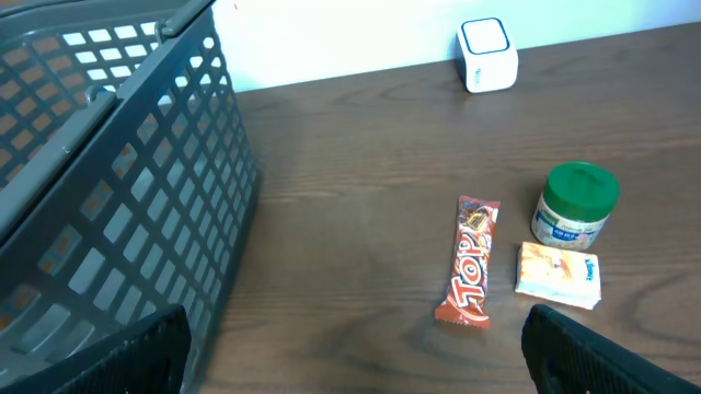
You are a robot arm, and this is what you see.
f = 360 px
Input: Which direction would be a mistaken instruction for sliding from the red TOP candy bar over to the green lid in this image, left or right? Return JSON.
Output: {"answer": "left"}
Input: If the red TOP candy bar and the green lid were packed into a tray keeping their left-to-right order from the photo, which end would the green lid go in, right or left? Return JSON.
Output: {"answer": "right"}
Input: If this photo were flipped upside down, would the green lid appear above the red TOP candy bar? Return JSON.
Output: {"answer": "no"}
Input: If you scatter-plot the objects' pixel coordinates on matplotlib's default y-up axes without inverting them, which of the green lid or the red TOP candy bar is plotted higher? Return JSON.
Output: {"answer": "the red TOP candy bar"}
